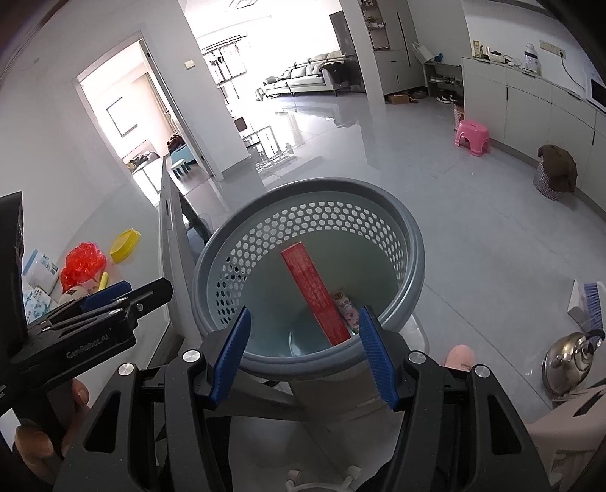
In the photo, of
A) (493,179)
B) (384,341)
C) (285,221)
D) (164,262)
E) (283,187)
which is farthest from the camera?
(493,179)

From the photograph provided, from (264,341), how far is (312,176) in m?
1.645

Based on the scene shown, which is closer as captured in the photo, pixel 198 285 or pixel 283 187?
pixel 198 285

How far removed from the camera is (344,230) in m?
0.364

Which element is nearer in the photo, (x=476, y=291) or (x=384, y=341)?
(x=384, y=341)

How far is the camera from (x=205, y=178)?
2.544 metres

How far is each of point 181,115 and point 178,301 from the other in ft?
7.532

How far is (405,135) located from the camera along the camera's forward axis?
1.879 m

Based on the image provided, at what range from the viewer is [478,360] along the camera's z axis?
0.647 meters

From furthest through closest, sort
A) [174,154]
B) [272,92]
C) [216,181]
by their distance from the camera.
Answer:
[272,92], [174,154], [216,181]

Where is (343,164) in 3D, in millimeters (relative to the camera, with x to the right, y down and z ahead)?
(323, -779, 1798)

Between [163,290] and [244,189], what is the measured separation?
202.2 cm

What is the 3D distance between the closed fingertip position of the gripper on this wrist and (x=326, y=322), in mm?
246

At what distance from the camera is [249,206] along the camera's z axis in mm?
332

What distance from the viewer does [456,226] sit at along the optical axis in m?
1.071

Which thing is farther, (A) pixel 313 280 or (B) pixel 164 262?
(A) pixel 313 280

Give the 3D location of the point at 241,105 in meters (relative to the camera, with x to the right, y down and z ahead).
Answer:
(-1.668, -4.080, 5.058)

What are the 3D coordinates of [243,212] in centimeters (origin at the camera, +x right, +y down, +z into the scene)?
(-8.9, -6.7, 33.1)

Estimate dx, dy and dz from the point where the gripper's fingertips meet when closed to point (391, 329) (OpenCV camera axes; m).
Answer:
(0.066, 0.019, 0.037)

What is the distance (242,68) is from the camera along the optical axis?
4695 mm

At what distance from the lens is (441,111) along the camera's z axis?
218.0cm

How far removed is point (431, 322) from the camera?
0.822 metres

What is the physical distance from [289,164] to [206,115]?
1.003 meters

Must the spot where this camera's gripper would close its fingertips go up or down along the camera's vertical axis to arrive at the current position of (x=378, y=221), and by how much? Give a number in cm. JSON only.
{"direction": "up", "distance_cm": 8.5}

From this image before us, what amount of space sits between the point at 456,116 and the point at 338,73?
263.4 cm

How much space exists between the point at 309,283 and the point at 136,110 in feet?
21.348

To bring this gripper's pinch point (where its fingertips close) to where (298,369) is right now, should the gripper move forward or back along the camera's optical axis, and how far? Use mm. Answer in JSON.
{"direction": "forward", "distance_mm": 35}
